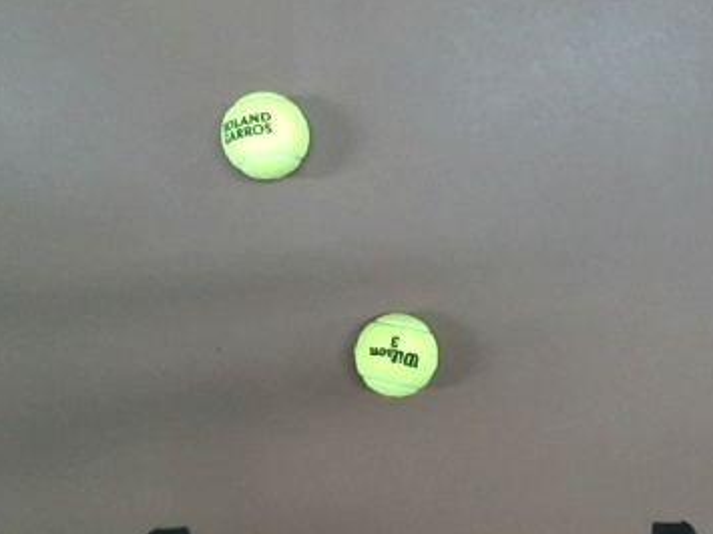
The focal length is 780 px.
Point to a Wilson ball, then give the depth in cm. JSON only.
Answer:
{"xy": [394, 354], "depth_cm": 62.3}

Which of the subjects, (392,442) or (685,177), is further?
(392,442)

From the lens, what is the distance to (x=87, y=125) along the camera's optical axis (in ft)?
2.27

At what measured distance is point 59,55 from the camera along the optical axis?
685mm

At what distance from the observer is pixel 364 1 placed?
0.64m

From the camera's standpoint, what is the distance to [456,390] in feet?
2.24

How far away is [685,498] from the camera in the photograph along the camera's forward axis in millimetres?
666

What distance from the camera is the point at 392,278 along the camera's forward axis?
67.4 cm

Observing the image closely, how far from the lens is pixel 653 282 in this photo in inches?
25.13

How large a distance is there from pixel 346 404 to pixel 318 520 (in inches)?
4.51

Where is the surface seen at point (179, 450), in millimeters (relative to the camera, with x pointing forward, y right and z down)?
(730, -155, 165)

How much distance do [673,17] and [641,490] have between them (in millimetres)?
413

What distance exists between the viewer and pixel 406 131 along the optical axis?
65.1cm

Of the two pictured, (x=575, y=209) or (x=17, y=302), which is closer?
(x=575, y=209)

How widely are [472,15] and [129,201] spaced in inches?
13.03

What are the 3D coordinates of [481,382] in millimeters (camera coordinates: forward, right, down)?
(677, 110, 101)

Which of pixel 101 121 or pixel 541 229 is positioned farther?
pixel 101 121

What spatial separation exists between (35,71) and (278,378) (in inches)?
12.95
